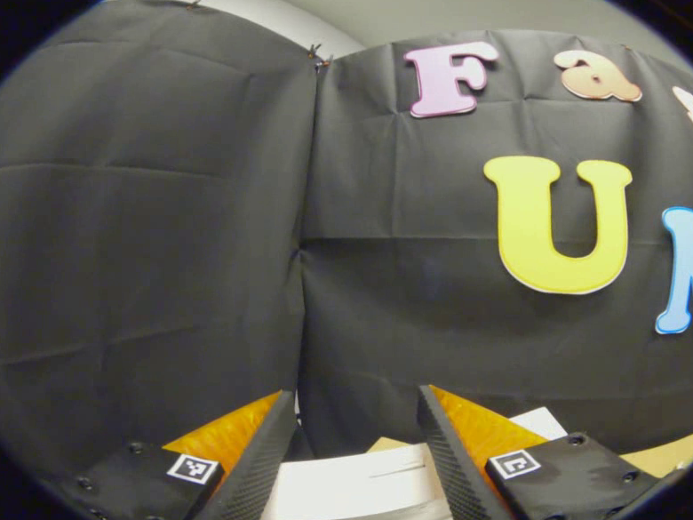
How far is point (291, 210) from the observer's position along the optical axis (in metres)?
0.86

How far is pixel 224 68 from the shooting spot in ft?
1.98

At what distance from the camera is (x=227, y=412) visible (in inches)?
25.33

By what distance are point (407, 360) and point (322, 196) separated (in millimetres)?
596

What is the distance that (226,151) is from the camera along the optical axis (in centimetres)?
66.1

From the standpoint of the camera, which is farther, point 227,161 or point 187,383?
point 227,161

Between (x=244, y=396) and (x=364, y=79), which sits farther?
(x=364, y=79)

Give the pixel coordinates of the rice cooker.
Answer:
(349, 496)

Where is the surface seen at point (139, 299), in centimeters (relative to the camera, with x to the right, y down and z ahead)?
(-45.1, 9.2, 49.2)

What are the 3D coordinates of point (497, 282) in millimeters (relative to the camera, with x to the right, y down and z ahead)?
(328, 53, 552)

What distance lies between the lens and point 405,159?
709mm

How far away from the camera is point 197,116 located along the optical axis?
1.886 ft

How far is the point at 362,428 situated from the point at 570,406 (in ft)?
1.98

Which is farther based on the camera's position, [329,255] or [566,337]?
[329,255]

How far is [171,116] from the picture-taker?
513mm

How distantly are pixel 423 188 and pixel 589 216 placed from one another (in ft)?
1.36

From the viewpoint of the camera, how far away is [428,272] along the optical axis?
651 mm

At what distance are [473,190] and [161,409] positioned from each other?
0.96m
